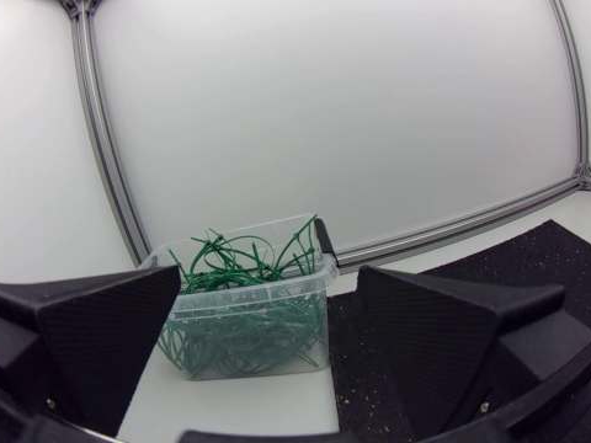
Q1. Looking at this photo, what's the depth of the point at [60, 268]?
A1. 33.0 centimetres

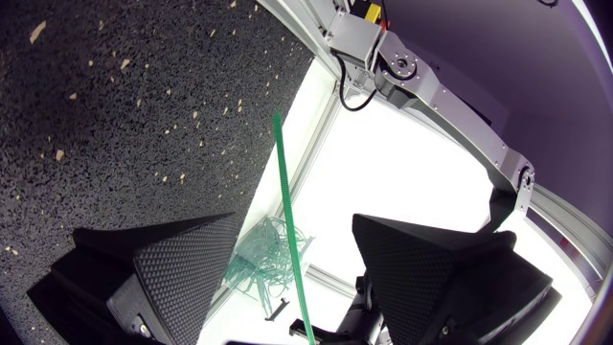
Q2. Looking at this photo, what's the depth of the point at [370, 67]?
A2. 29.6 centimetres

